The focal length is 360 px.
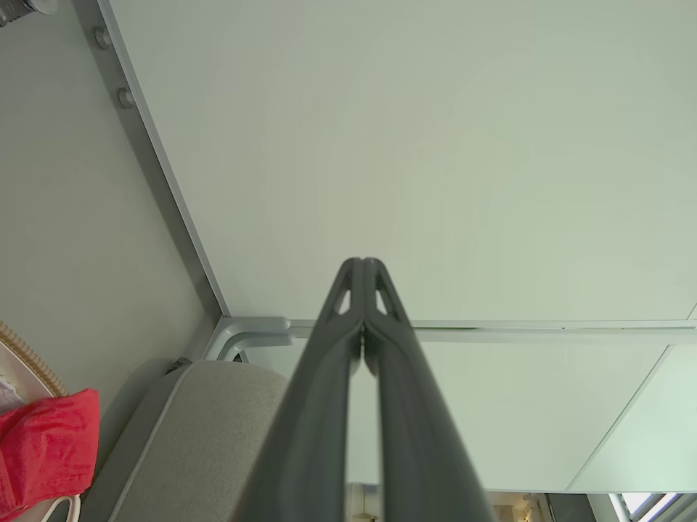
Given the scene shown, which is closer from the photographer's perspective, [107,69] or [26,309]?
[26,309]

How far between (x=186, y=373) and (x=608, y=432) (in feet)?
4.045

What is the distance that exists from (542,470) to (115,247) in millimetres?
1514

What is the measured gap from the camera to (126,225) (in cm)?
67.1

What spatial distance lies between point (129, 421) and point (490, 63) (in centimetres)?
89.3

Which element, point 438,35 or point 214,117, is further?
point 214,117

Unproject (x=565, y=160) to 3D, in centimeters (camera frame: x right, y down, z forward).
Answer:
(38.1, -17.7, 60.3)

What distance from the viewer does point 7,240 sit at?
1.493 feet

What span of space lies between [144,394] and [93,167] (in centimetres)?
44.8

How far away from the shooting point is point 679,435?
1.052 m

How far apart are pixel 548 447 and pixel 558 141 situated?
1056 millimetres

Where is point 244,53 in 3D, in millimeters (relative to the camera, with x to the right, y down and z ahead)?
(-166, -334, 549)

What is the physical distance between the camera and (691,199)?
614 mm

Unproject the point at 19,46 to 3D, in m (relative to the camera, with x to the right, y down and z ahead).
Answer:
(-0.462, -0.302, 0.459)

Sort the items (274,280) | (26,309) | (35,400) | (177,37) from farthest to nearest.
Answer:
(274,280)
(177,37)
(26,309)
(35,400)

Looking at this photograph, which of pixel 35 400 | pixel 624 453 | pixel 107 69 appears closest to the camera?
pixel 35 400

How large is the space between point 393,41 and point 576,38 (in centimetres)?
26.8

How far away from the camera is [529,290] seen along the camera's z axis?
2.597ft

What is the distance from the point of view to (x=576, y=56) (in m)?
0.504

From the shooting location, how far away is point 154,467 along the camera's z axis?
0.562 meters

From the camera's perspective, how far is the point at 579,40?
1.609 feet

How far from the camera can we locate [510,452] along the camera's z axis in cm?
120.5
